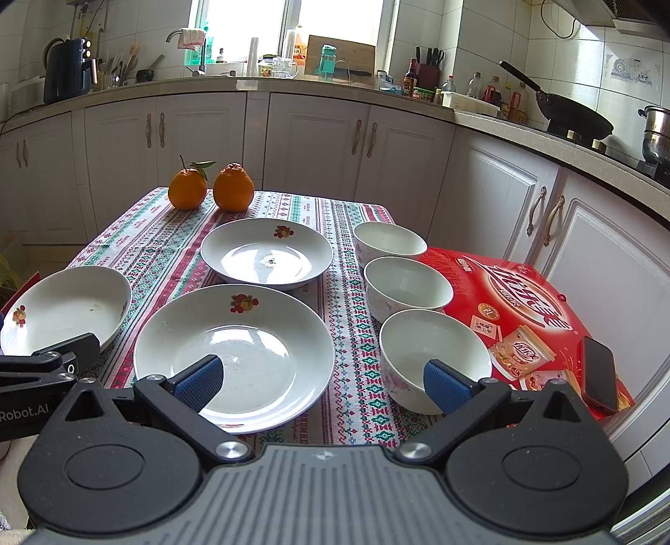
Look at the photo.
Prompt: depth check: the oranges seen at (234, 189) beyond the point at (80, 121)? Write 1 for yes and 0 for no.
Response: 0

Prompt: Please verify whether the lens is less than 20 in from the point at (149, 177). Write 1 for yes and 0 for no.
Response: 0

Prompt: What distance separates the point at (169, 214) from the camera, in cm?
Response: That's 54 cm.

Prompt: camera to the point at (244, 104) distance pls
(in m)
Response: Its depth is about 1.00 m.

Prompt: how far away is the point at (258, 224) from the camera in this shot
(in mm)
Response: I'd say 483 mm.

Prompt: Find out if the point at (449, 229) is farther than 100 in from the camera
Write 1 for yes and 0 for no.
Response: 0

